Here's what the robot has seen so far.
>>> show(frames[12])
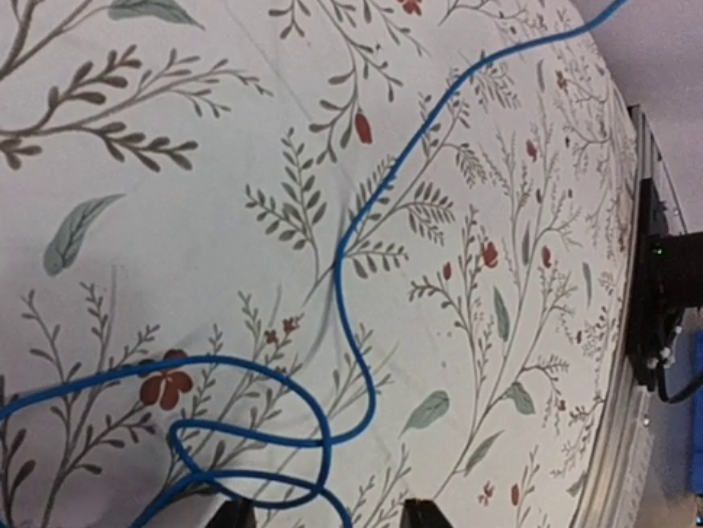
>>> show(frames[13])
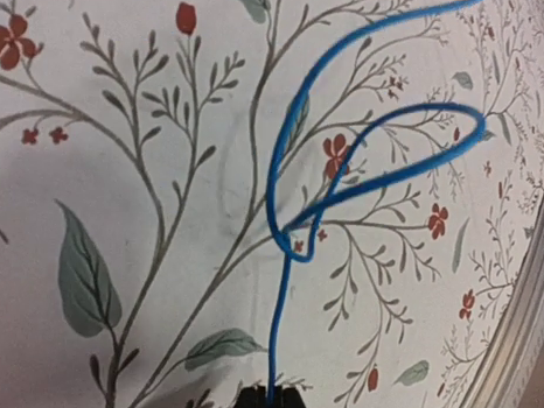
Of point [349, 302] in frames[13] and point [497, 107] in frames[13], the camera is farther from point [497, 107] in frames[13].
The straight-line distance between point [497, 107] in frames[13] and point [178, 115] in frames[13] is 21.7 cm.
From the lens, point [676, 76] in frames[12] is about 43.0 cm away.
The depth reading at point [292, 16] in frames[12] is 14.7 cm.
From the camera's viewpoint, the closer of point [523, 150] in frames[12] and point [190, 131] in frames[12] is point [190, 131] in frames[12].
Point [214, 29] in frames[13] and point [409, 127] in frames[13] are 9.4 cm apart.
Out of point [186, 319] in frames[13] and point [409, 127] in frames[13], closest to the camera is point [186, 319] in frames[13].
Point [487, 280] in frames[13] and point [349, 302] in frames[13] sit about 13.1 cm from each other.
